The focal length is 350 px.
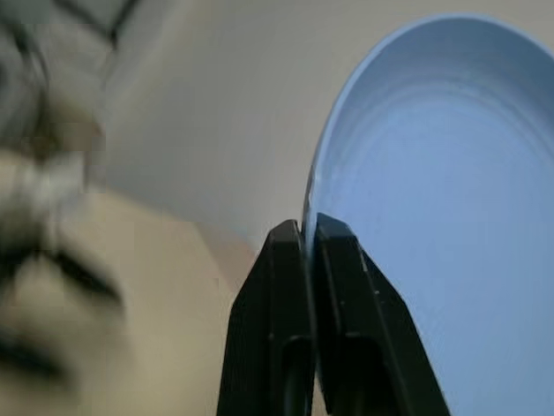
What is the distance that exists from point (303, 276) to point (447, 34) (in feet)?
0.352

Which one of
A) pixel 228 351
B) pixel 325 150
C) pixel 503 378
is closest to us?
pixel 228 351

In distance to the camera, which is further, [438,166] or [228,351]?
[438,166]

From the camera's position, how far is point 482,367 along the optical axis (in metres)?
0.122

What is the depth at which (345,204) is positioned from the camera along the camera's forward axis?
113mm

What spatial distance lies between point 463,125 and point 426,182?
3.3 centimetres

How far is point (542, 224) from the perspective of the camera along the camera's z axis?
14.7 cm

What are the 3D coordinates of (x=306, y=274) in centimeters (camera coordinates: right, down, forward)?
(0.6, 1.3, 6.9)

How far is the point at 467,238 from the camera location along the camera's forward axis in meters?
0.132

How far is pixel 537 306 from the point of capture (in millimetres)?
138

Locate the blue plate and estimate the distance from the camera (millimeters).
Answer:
(434,215), 127 millimeters

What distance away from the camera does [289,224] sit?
82mm

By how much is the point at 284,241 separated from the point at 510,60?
13.0cm

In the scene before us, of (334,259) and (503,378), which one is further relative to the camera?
(503,378)

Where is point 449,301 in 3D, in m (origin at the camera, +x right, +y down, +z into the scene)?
(0.060, 0.033, 0.122)

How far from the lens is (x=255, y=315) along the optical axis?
0.065m

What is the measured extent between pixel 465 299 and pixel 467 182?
45 millimetres

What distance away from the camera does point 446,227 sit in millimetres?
128
